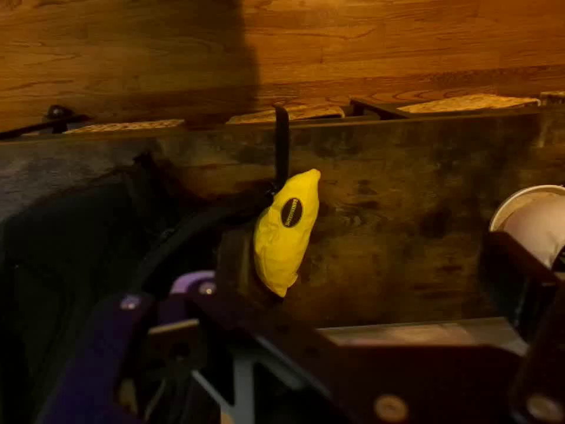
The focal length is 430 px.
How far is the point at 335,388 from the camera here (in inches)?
2.85

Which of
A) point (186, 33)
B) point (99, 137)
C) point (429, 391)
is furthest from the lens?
point (186, 33)

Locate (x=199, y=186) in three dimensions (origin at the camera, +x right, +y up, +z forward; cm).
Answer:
(-12.9, 3.9, 67.5)

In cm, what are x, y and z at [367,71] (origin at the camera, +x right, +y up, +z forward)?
(27.5, 45.4, 139.5)

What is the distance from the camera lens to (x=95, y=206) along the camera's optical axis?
623mm

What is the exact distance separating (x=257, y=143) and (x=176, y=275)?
0.228m

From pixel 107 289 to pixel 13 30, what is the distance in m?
1.142

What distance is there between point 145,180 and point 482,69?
1.225 m

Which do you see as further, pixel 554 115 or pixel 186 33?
pixel 186 33

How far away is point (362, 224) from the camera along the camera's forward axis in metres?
0.701

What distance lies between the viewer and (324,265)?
0.722 meters

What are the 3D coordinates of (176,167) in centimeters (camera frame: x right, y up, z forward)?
(-16.4, 6.9, 66.6)

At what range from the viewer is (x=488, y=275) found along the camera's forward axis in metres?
0.155

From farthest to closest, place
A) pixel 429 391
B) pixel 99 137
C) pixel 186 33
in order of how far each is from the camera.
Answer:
1. pixel 186 33
2. pixel 99 137
3. pixel 429 391

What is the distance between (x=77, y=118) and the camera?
1.402 m

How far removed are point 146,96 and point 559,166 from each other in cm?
116.9

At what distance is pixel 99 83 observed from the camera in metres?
1.380

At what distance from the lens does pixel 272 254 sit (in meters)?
0.656

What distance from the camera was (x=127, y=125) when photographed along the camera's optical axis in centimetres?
132.0

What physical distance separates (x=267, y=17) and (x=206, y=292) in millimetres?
1372

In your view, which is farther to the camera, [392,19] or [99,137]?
[392,19]

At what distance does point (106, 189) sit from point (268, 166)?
240 millimetres

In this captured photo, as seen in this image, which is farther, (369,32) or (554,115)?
(369,32)
